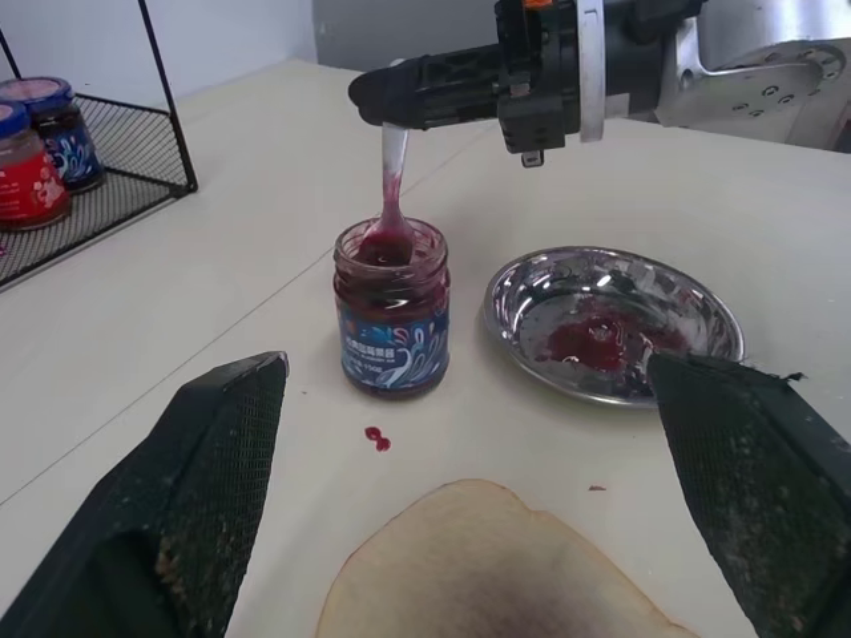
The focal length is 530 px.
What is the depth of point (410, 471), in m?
0.240
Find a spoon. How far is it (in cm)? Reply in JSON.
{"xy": [388, 239], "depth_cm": 24.5}
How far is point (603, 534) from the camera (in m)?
0.217
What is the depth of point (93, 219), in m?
0.417
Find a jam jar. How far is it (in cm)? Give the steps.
Pixel: (391, 306)
Endpoints: (338, 308), (447, 308)
Apparent span = 447 − 338 = 109 px
Physical span ≈ 5.0 cm
Distance = focal length × physical span / apparent span = 530 × 5.0 / 109 = 24.3 cm
